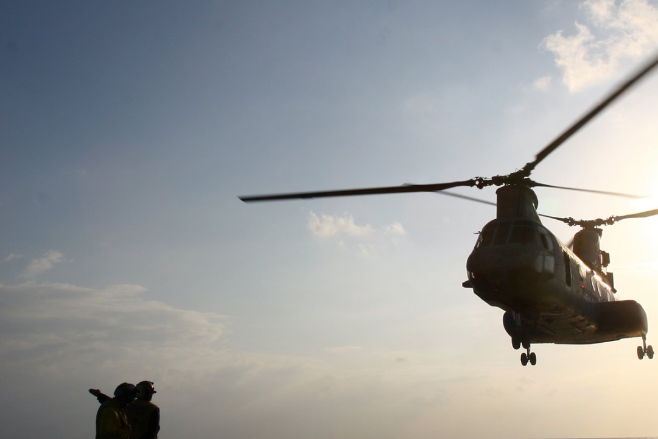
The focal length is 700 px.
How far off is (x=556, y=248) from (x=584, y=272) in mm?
3883

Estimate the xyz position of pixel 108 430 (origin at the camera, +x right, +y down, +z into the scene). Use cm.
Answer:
(-359, 344, 1153)

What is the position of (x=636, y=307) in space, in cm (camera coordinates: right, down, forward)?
(1121, 320, 2516)

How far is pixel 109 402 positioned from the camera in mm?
11775

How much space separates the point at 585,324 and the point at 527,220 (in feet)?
21.7

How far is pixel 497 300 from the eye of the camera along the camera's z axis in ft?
60.8

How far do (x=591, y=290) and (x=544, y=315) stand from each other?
3796 millimetres

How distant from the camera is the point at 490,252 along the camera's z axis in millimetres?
18005

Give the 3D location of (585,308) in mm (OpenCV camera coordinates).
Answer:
(8277, 2872, 22312)

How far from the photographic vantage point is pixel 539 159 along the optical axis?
57.6 ft

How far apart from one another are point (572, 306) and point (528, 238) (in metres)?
3.95

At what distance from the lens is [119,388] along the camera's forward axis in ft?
39.5

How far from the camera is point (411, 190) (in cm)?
1816

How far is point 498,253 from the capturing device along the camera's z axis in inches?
705

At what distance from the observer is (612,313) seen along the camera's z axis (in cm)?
2470

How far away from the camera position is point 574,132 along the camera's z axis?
15135mm

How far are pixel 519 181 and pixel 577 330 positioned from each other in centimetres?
699
